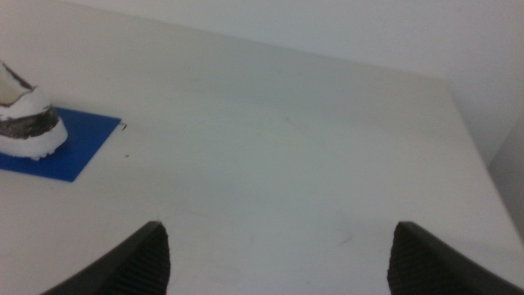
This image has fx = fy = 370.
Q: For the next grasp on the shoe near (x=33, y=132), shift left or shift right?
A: left
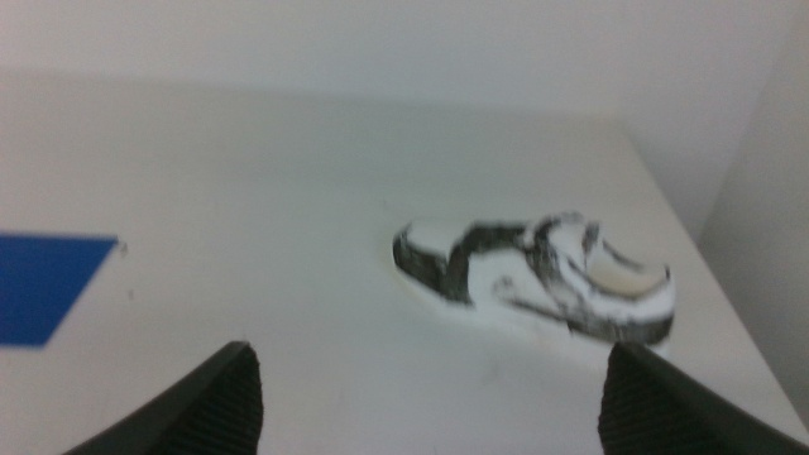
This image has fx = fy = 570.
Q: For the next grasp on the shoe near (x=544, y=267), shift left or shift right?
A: right
